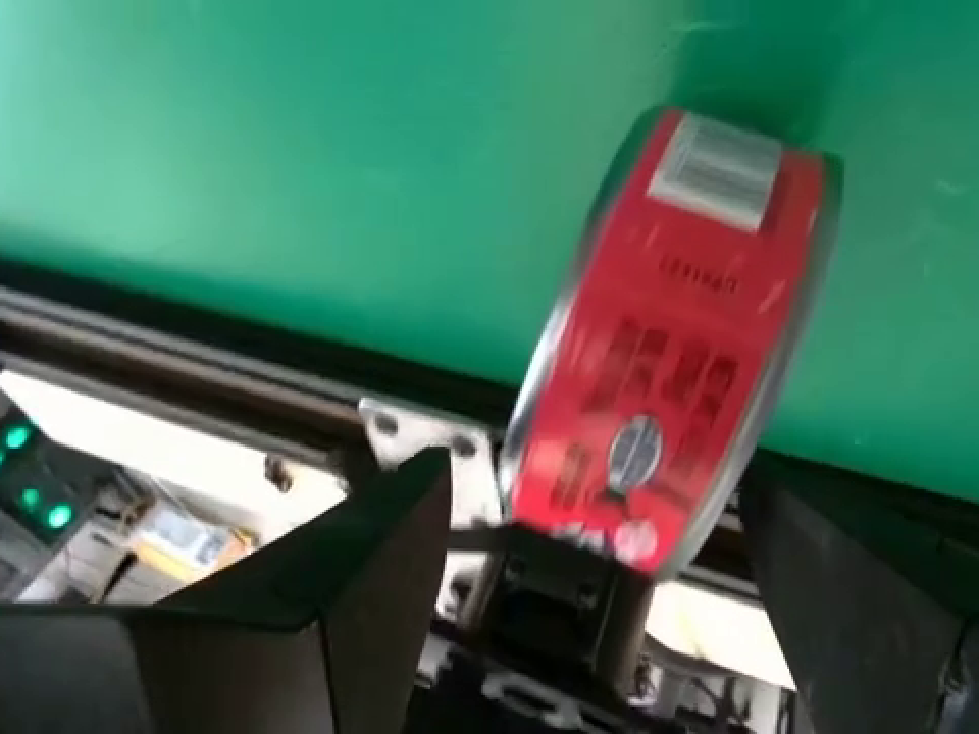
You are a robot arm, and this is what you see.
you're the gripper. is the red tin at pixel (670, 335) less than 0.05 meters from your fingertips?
Yes

